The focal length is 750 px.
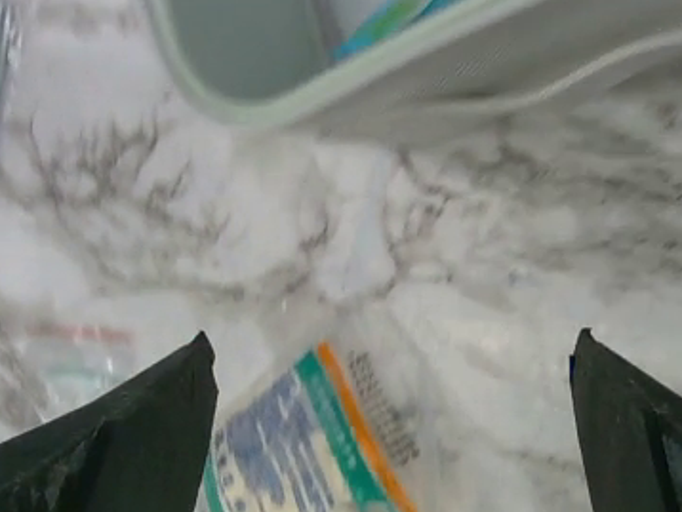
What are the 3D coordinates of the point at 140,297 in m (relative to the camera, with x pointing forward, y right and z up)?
(0.357, -0.092, -0.019)

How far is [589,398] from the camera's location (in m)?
0.13

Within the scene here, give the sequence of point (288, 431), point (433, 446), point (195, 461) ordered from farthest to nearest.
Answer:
point (288, 431) > point (433, 446) > point (195, 461)

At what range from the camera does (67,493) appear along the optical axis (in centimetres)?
9.2

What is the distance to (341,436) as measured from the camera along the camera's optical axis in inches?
11.11

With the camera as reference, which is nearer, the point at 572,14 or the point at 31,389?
the point at 572,14

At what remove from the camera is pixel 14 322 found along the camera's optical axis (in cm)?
42.2

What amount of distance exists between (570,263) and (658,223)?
0.03 metres

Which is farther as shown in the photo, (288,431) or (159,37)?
(288,431)

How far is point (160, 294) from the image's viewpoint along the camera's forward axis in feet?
1.14

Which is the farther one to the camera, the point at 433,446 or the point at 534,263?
the point at 433,446

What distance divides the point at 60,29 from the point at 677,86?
0.29 meters

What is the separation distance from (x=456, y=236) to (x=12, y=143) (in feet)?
0.87

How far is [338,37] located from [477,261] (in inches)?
3.66

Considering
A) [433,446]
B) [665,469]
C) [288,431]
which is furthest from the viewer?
[288,431]

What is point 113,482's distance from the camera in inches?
4.10

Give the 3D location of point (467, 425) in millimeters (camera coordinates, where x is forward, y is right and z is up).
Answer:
(257, 44, -59)

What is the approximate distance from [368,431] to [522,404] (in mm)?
61

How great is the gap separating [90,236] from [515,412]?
0.23m

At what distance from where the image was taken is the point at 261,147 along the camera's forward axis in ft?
1.00

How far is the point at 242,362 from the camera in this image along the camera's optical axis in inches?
12.60

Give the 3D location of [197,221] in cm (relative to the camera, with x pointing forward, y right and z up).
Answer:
(33.0, -6.1, 1.5)

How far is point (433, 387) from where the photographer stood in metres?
0.26
